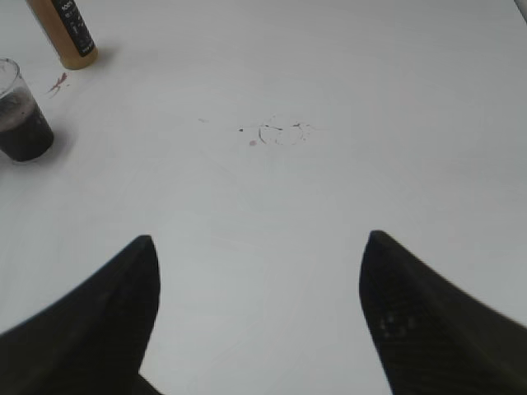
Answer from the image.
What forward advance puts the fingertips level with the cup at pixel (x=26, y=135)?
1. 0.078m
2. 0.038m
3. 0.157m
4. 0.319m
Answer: 4.
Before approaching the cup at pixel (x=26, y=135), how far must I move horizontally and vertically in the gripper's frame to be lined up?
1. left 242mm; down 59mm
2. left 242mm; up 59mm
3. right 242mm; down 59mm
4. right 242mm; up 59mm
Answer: 1.
